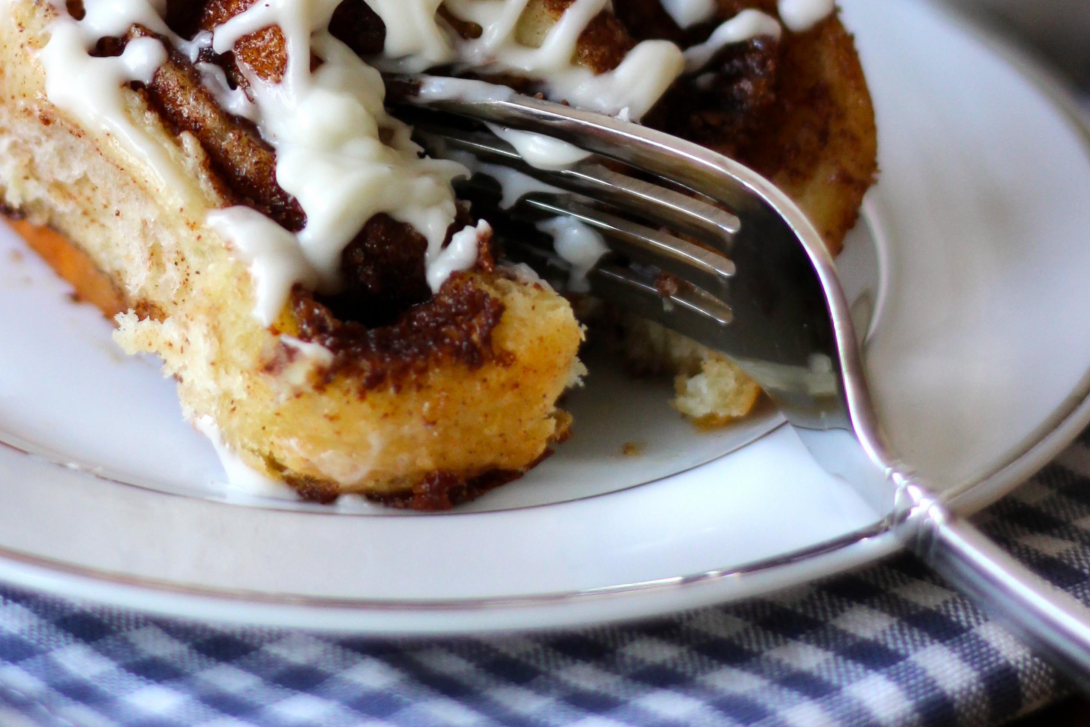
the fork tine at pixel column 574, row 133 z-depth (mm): 327
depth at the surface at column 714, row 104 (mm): 341
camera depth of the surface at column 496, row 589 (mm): 295
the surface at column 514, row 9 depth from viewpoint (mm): 329
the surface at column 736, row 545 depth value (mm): 301
